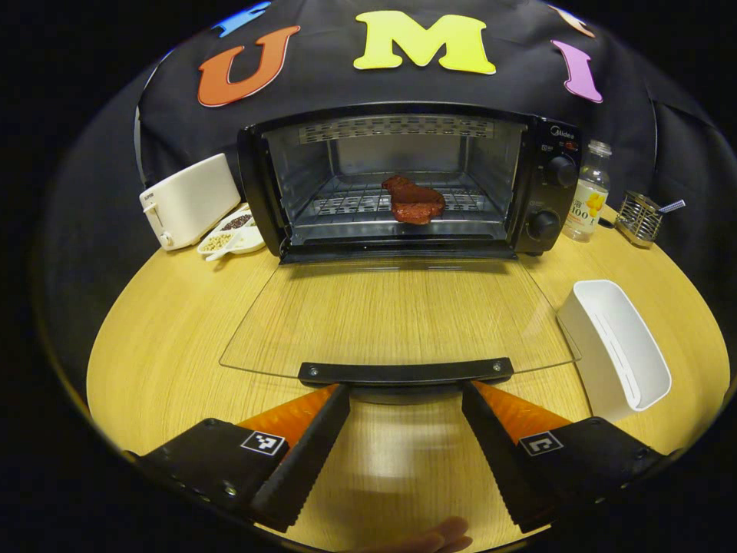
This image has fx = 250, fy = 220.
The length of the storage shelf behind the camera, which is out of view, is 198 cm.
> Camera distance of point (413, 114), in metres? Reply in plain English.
Roughly 0.163 m from the viewpoint.
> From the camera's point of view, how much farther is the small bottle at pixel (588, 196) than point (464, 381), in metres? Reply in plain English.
My estimate is 0.082 m.
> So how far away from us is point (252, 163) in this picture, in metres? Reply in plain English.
0.193 m.
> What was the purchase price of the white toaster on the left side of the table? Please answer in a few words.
Cannot be determined from the photo.
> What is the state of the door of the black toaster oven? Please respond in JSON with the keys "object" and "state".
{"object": "toaster oven door", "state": "open"}
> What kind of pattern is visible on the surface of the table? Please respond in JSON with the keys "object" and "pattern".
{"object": "table", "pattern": "wood grain"}
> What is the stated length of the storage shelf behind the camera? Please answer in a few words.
198 cm.
